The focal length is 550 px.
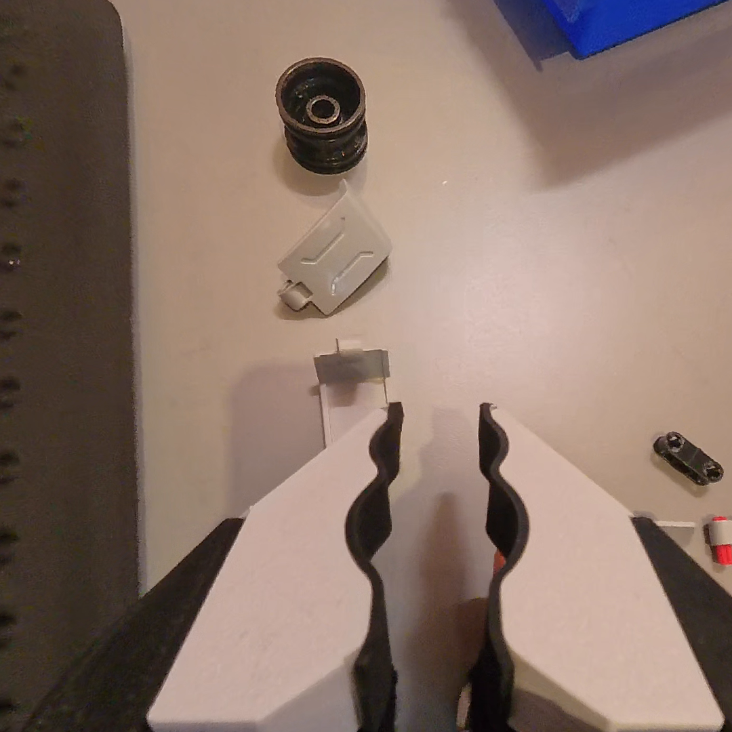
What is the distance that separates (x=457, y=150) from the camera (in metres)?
0.227

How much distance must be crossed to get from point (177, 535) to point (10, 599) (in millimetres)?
44

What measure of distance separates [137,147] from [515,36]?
0.155 m

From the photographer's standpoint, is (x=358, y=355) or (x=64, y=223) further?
(x=64, y=223)

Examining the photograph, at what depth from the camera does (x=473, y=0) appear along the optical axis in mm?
253

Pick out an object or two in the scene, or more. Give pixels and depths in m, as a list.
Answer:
- beige table [598, 270]: 0.205 m
- black wheel hub [321, 115]: 0.223 m
- black connector [688, 457]: 0.168 m
- grey panel [335, 252]: 0.194 m

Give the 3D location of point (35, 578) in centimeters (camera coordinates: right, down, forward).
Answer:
(-9.0, 6.1, 15.6)

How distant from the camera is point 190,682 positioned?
2.52 inches

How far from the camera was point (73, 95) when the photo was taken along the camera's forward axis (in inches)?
8.54

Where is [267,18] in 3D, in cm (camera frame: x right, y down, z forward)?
(-3.5, -13.1, 25.2)

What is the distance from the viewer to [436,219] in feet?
0.708

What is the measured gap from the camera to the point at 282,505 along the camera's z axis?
0.096 metres

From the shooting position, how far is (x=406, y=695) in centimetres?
15.3

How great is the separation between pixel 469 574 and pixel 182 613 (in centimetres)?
11.4

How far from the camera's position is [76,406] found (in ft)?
0.580

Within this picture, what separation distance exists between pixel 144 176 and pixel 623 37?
0.194 m
